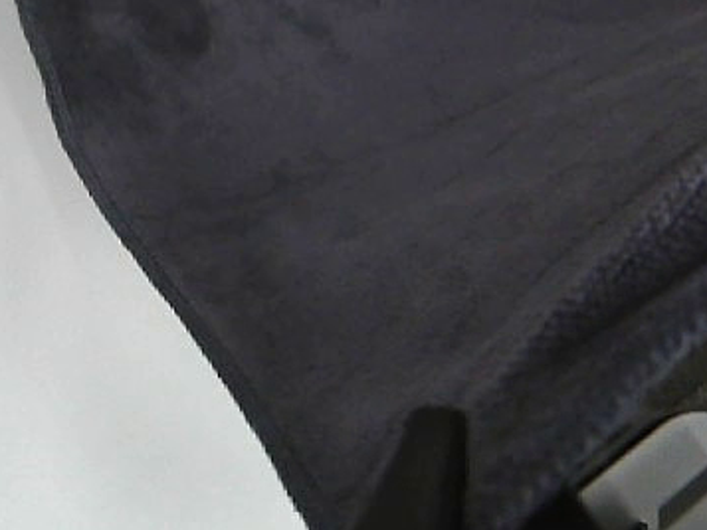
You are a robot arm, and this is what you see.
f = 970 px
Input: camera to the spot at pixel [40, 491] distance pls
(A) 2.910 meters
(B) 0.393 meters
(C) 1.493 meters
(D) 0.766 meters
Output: (B) 0.393 meters
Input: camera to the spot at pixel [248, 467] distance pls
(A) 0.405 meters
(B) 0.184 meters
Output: (A) 0.405 meters
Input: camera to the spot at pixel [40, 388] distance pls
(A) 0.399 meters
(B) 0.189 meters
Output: (A) 0.399 meters
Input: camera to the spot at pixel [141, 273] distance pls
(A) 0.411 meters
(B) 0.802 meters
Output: (A) 0.411 meters
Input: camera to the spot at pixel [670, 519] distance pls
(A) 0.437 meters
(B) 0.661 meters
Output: (B) 0.661 meters
